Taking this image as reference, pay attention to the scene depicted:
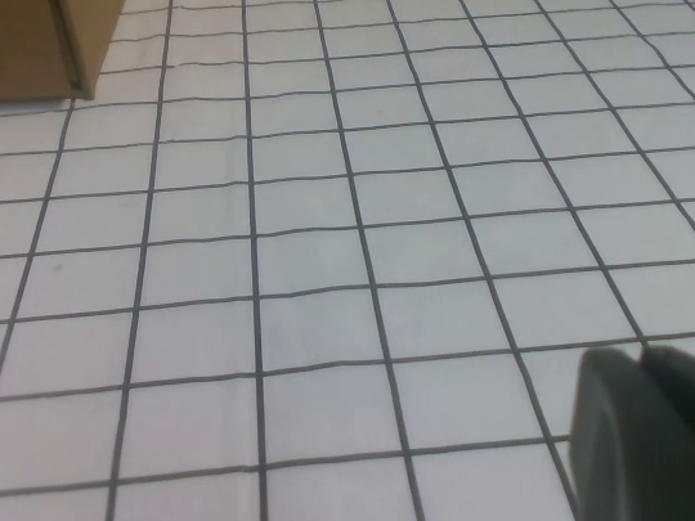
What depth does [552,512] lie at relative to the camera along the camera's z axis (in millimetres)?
245

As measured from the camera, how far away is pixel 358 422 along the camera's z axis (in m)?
0.270

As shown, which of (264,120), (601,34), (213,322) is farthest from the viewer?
(601,34)

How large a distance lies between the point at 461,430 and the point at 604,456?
16.9cm

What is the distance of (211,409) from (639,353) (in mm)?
158

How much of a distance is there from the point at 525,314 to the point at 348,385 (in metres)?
0.078

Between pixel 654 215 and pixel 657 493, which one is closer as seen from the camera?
pixel 657 493

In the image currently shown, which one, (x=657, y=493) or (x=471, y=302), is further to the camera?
(x=471, y=302)

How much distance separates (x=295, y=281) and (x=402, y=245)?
0.165 feet

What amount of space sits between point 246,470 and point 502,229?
0.157m

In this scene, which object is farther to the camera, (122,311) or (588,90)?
(588,90)

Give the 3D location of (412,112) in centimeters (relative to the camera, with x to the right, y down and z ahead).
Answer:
(3.4, -7.9, 41.3)

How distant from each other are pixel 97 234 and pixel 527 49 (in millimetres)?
271

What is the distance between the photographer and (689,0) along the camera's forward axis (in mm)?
504

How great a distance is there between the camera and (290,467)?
0.257 metres

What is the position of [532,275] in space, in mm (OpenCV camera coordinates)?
(76, 6, 322)

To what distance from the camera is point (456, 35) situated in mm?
475

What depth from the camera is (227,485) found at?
0.253 meters

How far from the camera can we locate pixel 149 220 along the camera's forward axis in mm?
350

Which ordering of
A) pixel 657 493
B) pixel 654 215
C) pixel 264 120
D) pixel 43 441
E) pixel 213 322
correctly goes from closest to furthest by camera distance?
1. pixel 657 493
2. pixel 43 441
3. pixel 213 322
4. pixel 654 215
5. pixel 264 120

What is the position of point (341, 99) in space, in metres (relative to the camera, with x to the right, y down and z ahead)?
(-0.003, -0.088, 0.424)

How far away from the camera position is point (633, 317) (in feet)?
1.001

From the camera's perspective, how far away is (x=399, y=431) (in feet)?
0.877
